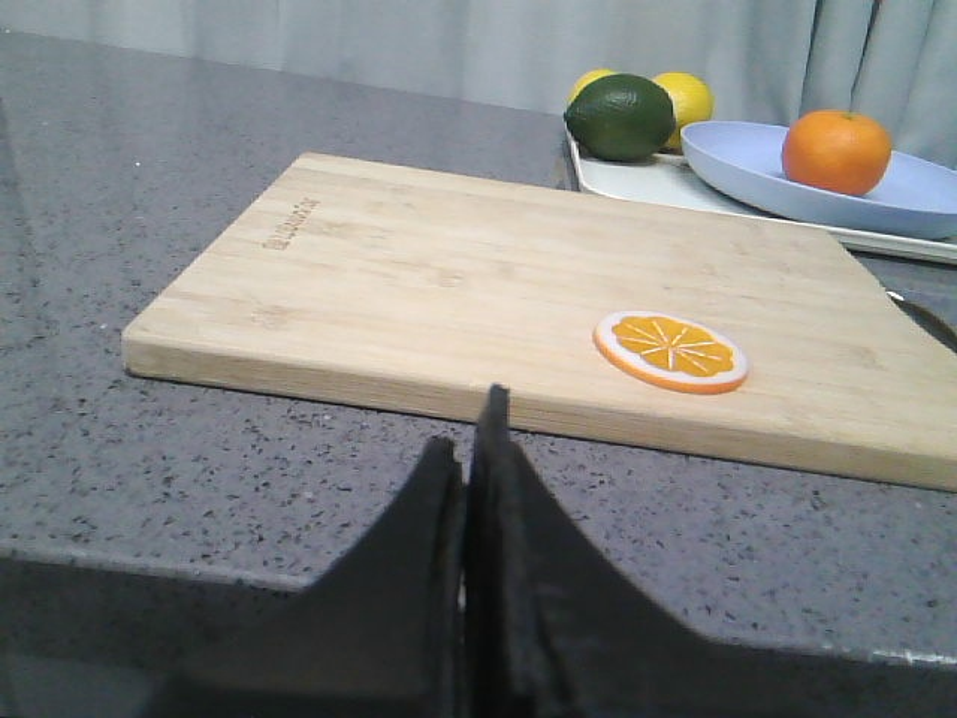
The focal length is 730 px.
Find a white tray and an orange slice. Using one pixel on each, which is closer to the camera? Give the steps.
White tray: pixel (663, 180), depth: about 57.4 cm
Orange slice: pixel (673, 352), depth: about 28.0 cm
Depths: 28.0 < 57.4
Closer: orange slice
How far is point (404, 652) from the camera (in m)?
0.062
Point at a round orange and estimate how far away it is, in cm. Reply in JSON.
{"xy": [835, 150], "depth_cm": 53.6}
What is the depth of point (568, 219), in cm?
41.3
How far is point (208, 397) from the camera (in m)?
0.249
